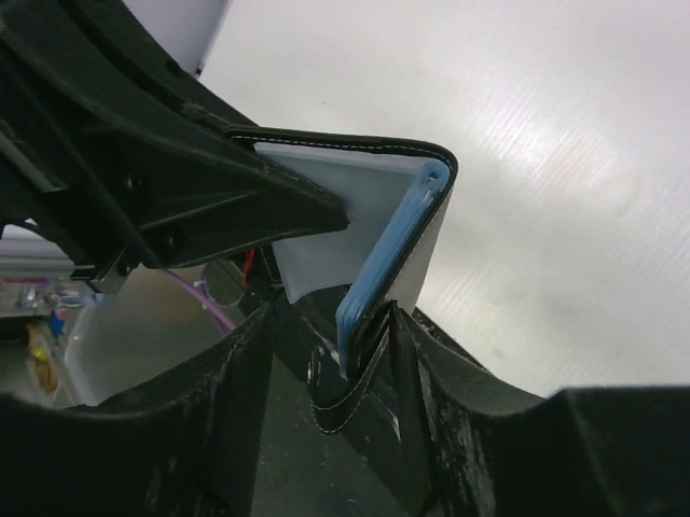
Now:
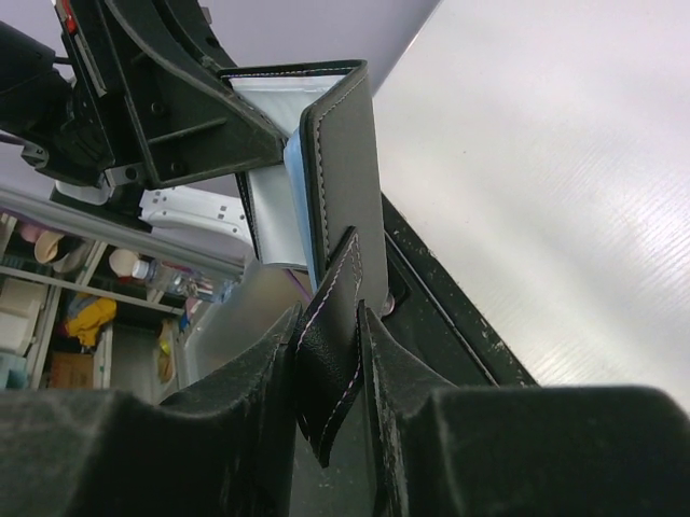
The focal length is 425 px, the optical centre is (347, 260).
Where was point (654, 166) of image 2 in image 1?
[505, 102]
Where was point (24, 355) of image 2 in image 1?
out of view
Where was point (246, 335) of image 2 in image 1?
[134, 334]
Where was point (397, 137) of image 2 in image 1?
[249, 90]
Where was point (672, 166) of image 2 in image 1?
[519, 100]
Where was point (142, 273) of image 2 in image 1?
out of view
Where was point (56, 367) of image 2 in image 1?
out of view
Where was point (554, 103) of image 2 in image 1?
[405, 42]
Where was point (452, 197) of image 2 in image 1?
hidden
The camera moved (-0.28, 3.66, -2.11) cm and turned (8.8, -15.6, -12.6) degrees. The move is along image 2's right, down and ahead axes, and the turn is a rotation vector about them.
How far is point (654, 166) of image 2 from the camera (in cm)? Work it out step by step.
Match in image 1: (505, 102)
Lens distortion: small
Without the rotation = (505, 102) rotated by (-8.8, 15.6, 12.6) degrees = (674, 209)
Shift in y = 209 − 166 = 43 px
Pixels from centre = 209 − 260 = -51 px
Depth = (focal length × move down − pixels from centre × move ahead) ÷ shift = (425 × 3.66 − (-51) × (-2.11)) ÷ 43 = (1555.5 − 107.61) ÷ 43 = 1447.89 ÷ 43 = 33.7 cm
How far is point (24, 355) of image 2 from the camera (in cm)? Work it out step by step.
Match in image 1: out of view, so can't triangulate
Depth ≈ 200.0 cm
